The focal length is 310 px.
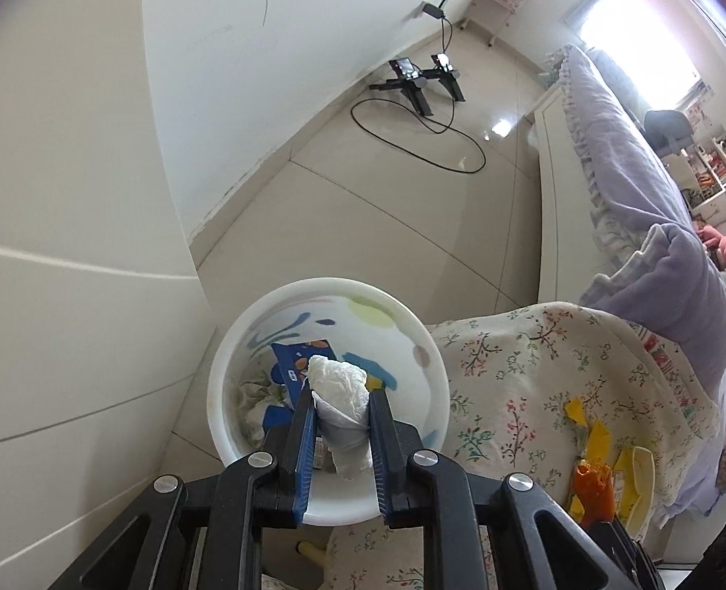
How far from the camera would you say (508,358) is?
27.0 centimetres

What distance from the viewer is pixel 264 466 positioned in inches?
2.75

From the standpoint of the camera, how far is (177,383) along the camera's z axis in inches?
13.85

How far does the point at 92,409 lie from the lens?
0.148 m

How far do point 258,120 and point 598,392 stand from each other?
2.017ft

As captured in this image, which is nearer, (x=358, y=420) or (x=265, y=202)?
(x=358, y=420)

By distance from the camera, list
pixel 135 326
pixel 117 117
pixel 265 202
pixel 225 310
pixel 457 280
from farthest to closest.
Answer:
pixel 457 280
pixel 265 202
pixel 225 310
pixel 135 326
pixel 117 117

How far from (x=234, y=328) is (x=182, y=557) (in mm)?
169

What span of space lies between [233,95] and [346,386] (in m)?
0.388

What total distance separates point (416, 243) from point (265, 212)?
0.331 meters

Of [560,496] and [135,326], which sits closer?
[135,326]

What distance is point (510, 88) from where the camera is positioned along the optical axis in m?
1.412

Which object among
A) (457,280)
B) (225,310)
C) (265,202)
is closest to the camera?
(225,310)

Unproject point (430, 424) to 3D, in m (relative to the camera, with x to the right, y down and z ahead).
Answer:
(0.057, 0.106, 0.239)

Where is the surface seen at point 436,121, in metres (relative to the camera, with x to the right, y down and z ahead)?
(0.251, -0.582, 0.916)

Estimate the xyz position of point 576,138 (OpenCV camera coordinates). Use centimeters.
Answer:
(63.9, -47.8, 68.5)

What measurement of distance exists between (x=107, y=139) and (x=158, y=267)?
12.6 centimetres

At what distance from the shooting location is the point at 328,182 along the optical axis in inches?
26.31

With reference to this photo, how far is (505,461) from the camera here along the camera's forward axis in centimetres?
22.4

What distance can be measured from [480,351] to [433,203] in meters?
0.539

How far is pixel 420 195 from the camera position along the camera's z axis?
2.467 ft

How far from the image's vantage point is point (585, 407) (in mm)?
285

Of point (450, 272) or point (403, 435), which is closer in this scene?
point (403, 435)
